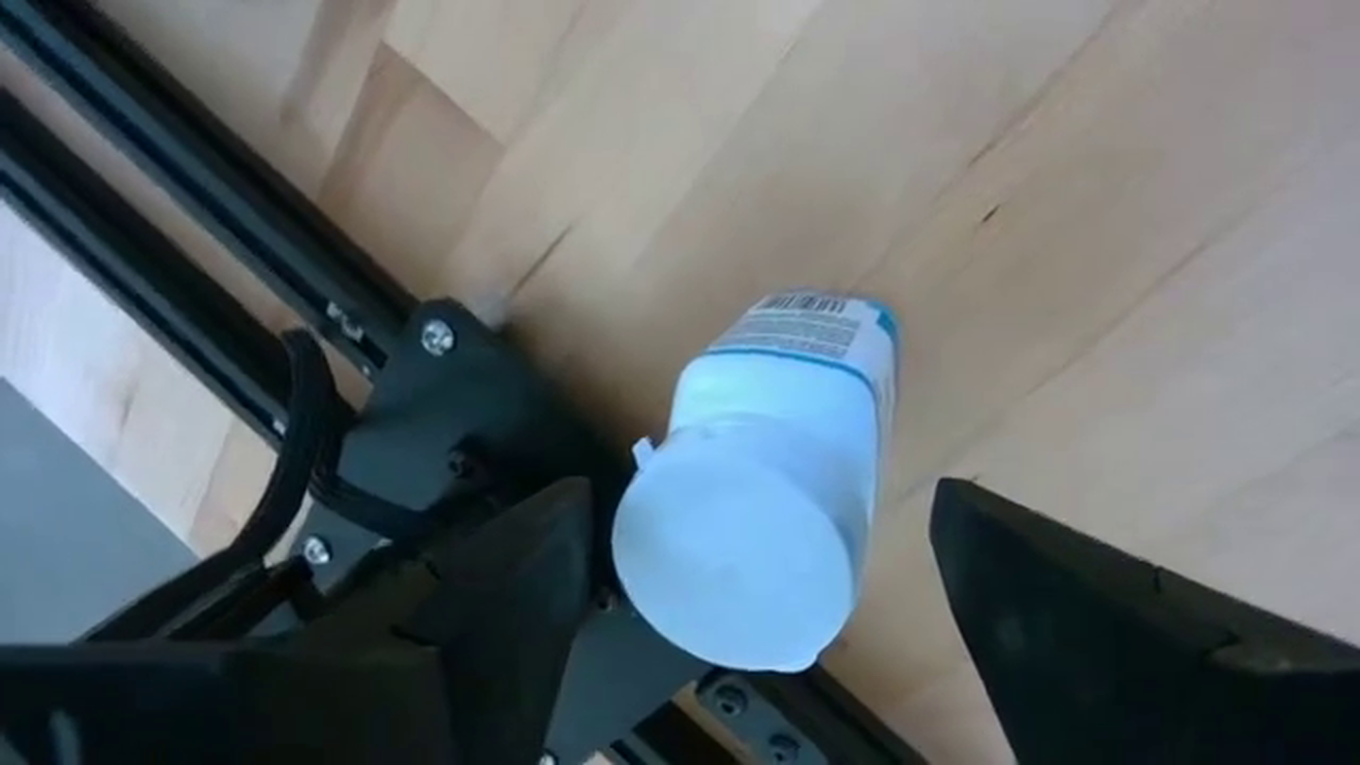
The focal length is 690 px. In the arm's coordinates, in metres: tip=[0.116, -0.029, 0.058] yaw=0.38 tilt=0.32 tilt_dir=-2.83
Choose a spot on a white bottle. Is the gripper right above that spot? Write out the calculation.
White bottle: at (744, 519)
Where the gripper would land: (749, 509)
Error right in the picture ≈ 0.001 m
Error up in the picture ≈ 0.003 m
Picture right, in the arm's axes = (cos(yaw), sin(yaw)) = (cos(0.38), sin(0.38)) = (0.929, 0.371)
Picture up, in the arm's axes = (-sin(yaw), cos(yaw)) = (-0.371, 0.929)
Move = error right * picture right + error up * picture up = 0.001 * (0.929, 0.371) + 0.003 * (-0.371, 0.929) = (0.000, 0.003) m
New position = tip + move = (0.116, -0.029) + (0.000, 0.003) = (0.116, -0.026) m
Distance to move = sqrt(0.000^2 + 0.003^2) = 0.003 m
Lined up (within 0.02 m)? 0.003 < 0.02, so yes
